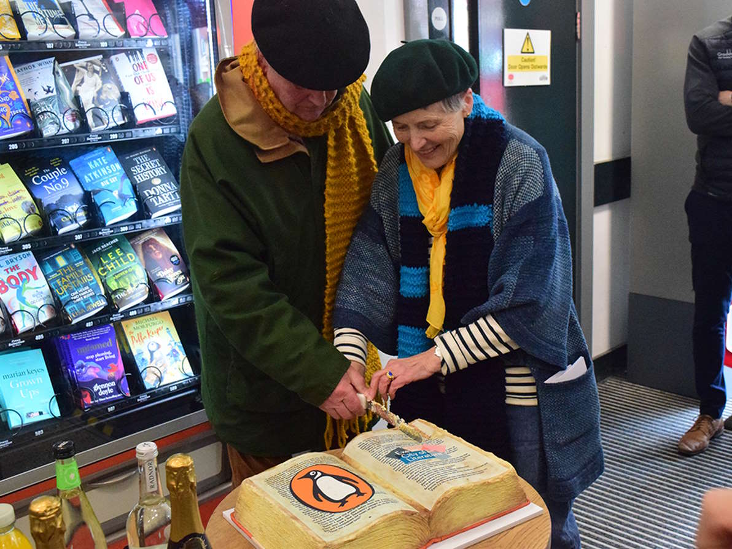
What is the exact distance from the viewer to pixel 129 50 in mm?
2538

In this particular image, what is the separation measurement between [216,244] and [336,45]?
1.63 ft

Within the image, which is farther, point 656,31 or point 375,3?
point 656,31

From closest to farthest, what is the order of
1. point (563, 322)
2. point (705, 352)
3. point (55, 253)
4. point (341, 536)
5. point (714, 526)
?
point (714, 526) < point (341, 536) < point (563, 322) < point (55, 253) < point (705, 352)

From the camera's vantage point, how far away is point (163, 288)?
260 centimetres

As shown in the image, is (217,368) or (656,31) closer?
(217,368)

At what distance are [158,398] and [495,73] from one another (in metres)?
1.99

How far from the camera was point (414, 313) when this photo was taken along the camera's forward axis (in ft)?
5.79

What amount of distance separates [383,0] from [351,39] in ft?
4.18

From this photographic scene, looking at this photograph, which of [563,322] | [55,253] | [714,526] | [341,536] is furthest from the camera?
[55,253]

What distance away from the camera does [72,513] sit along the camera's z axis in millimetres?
1069

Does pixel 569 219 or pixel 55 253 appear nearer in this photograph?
pixel 55 253

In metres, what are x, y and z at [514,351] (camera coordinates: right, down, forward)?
(0.33, 0.17, 1.69)

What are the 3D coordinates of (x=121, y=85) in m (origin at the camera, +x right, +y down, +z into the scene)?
(-0.81, -0.62, 2.50)

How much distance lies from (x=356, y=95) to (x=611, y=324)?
9.39ft

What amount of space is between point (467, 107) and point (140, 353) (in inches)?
59.8

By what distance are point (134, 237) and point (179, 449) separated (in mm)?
745

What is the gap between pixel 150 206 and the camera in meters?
2.54

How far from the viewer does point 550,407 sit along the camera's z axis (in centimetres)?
168

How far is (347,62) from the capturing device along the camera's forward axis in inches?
61.6

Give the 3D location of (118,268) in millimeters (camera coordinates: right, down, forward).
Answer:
(-832, -22, 2552)

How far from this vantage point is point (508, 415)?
171 centimetres

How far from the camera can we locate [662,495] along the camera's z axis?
3.08 meters
